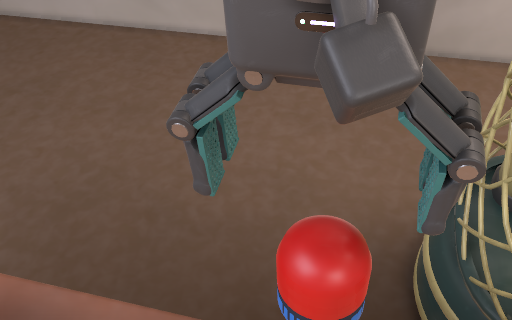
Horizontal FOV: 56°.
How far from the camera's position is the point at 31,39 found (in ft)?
6.945

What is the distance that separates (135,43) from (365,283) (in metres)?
1.964

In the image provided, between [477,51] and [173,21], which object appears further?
[173,21]

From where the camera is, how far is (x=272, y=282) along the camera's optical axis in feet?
3.918

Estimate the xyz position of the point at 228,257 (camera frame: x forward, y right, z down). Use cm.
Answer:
(125.3, -7.1, 25.2)

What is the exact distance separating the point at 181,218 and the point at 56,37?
4.035 feet

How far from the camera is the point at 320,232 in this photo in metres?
0.257

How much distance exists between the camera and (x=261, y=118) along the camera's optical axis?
5.421 feet

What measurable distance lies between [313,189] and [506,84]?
635 millimetres

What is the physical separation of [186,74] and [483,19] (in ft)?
3.608

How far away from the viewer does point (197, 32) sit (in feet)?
6.832

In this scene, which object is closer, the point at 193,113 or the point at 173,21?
the point at 193,113

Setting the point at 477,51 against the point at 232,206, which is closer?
the point at 232,206

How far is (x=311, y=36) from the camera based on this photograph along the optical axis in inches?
7.43

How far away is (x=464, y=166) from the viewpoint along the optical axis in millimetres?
215

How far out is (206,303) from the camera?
1162mm

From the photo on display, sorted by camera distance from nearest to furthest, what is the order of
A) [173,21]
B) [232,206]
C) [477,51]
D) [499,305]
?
[499,305]
[232,206]
[477,51]
[173,21]

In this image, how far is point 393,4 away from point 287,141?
1392 mm

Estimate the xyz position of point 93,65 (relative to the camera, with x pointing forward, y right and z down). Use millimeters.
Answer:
(1942, -650, -378)

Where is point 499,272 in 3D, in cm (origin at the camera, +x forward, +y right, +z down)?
(93.6, 46.9, 21.7)

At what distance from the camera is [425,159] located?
268mm

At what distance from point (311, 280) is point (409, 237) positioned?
1.101 metres

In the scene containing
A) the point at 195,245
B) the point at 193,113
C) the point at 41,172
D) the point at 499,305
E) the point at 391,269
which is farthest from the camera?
the point at 41,172
